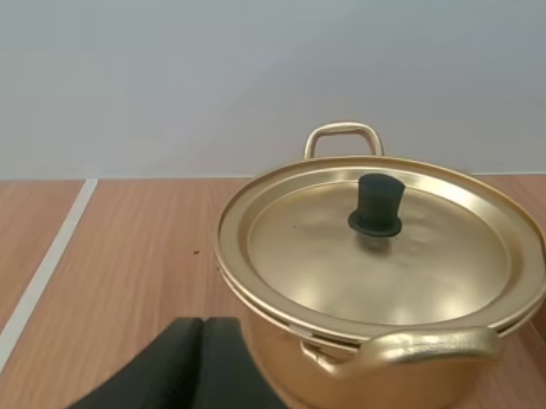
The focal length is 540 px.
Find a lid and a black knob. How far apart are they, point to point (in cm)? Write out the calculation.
Lid: at (313, 248), depth ≈ 27.0 cm
Black knob: at (374, 219), depth ≈ 27.2 cm
Offset in the image plane ≈ 3.4 cm
Depth offset = 27.2 - 27.0 = 0.2 cm
Straight-line distance = √(offset in the image plane² + depth offset²) = √(3.4² + 0.2²) = 3.4 cm
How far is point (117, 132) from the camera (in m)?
0.471
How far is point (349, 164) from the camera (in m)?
0.349
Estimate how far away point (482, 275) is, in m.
0.250
